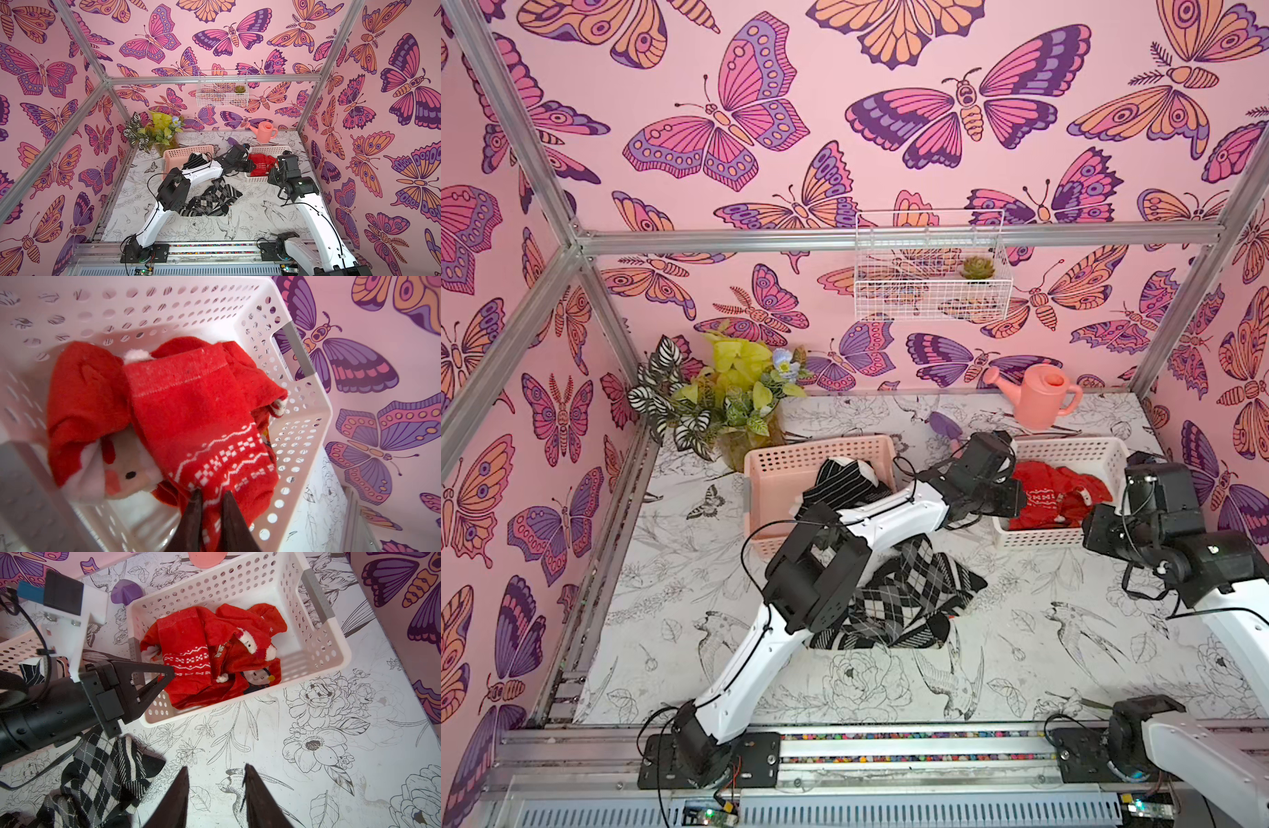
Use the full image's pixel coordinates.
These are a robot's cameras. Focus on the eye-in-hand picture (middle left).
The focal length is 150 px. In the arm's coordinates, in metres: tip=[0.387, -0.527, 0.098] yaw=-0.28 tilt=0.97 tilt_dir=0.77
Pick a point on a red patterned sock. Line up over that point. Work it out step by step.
Red patterned sock: pixel (191, 419)
Going straight down, the gripper lands at: (213, 498)
Error right in the image: about -0.020 m
Error up in the image: about 0.043 m
Image right, in the arm's axes = (cos(yaw), sin(yaw)) = (cos(-0.28), sin(-0.28)) = (0.961, -0.276)
Image up, in the arm's axes = (-sin(yaw), cos(yaw)) = (0.276, 0.961)
Move = error right * image right + error up * image up = -0.020 * (0.961, -0.276) + 0.043 * (0.276, 0.961) = (-0.007, 0.047) m
New position = tip + move = (0.387, -0.527) + (-0.007, 0.047) = (0.380, -0.480) m
Distance to move = sqrt((-0.007)^2 + 0.047^2) = 0.048 m
Lined up before moving (within 0.02 m)? 0.048 >= 0.02, so no
